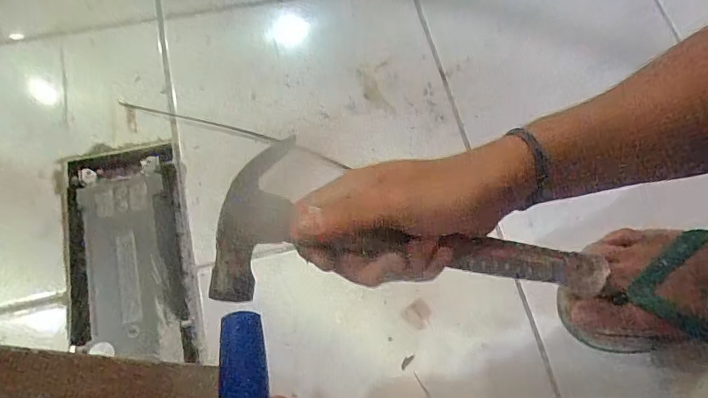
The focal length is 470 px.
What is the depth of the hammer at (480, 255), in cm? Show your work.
Edge pixels: (211, 270), (609, 265)
Actual size across the line of sight ≈ 25.2 cm
Size in the image = √((609 - 211)² + (270 - 265)²) = 398 px
Depth = focal length · actual size / size in the image = 470 · 25.2 / 398 = 29.8 cm
